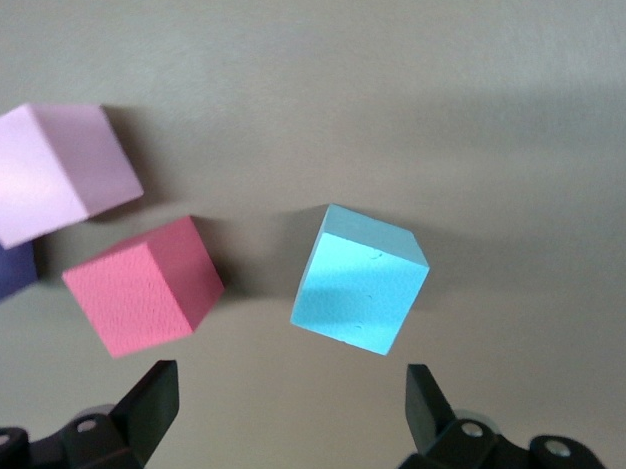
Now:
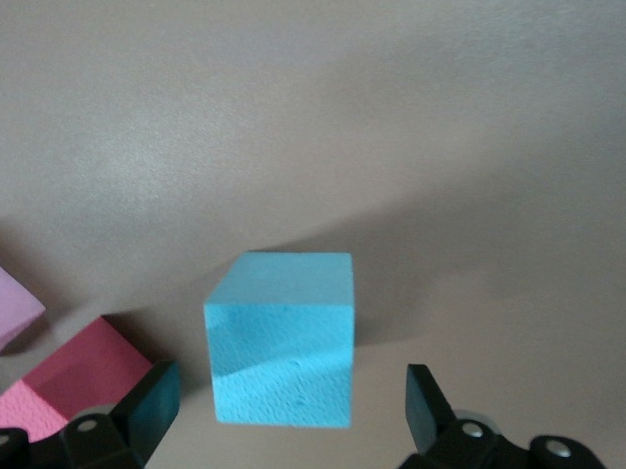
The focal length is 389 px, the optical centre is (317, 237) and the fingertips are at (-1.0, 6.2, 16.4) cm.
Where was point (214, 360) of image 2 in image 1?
[311, 275]
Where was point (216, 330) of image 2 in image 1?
[323, 253]
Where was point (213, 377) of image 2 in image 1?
[302, 288]
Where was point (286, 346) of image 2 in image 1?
[369, 281]
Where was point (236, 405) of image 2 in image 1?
[311, 314]
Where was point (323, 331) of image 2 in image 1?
[401, 279]
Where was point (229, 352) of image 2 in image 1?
[325, 273]
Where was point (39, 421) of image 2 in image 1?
[144, 280]
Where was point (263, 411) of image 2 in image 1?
[328, 324]
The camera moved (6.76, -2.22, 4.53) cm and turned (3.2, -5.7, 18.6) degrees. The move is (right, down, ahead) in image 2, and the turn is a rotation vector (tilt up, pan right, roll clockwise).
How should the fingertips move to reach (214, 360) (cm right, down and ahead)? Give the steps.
In image 1: (311, 275)
Lens distortion: small
With the camera's turn undone = (311, 275) rotated by (-3.2, 5.7, -18.6) degrees = (365, 291)
Shift in x = 365 - 214 = 151 px
Pixels from centre = 365 - 317 = 48 px
Depth = (focal length · move right - pixels from centre · move ahead) / shift = (389 · 6.76 - 48 · 4.53) / 151 = (2629.64 - 217.44) / 151 = 2412.2 / 151 = 16.0 cm
Right of the camera = (x - centre x) · depth / focal length = (214 - 317) · 16.0 / 389 = -4.2 cm
Down from the camera = (y - centre y) · depth / focal length = (360 - 237) · 16.0 / 389 = 5.1 cm
From the fingertips = (right, down, depth) - fingertips = (-4.2, 5.1, 16.0) - (-1.0, 6.2, 16.4) = (-3.2, -1.1, -0.4) cm
Between the fingers? maybe
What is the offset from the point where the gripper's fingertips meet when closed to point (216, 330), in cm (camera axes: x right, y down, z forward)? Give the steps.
In image 1: (323, 253)
Lens distortion: small
With the camera's turn undone = (323, 253) rotated by (-3.2, 5.7, -18.6) degrees = (370, 266)
Shift in x = 370 - 216 = 154 px
Pixels from centre = 370 - 317 = 53 px
Depth = (focal length · move right - pixels from centre · move ahead) / shift = (389 · 6.76 - 53 · 4.53) / 154 = (2629.64 - 240.09) / 154 = 2389.55 / 154 = 15.5 cm
Right of the camera = (x - centre x) · depth / focal length = (216 - 317) · 15.5 / 389 = -4.0 cm
Down from the camera = (y - centre y) · depth / focal length = (330 - 237) · 15.5 / 389 = 3.7 cm
From the fingertips = (right, down, depth) - fingertips = (-4.0, 3.7, 15.5) - (-1.0, 6.2, 16.4) = (-3.0, -2.5, -0.9) cm
Between the fingers? no
